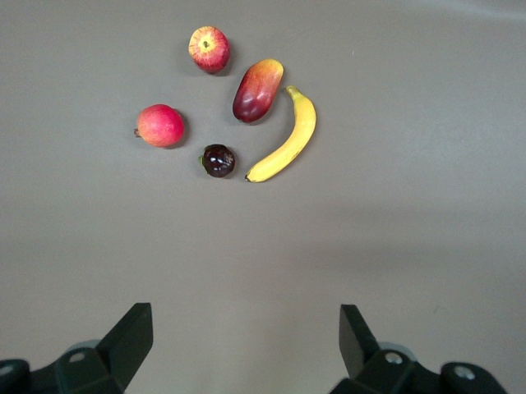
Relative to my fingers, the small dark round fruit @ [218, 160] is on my left.
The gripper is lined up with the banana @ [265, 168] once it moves 10 mm right and 83 mm up.
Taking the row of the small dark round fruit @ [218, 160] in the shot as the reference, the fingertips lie below it.
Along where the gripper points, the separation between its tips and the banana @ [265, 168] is 423 mm.
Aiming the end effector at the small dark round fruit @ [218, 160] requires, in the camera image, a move up.
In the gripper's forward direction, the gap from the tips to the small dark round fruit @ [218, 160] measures 411 mm.
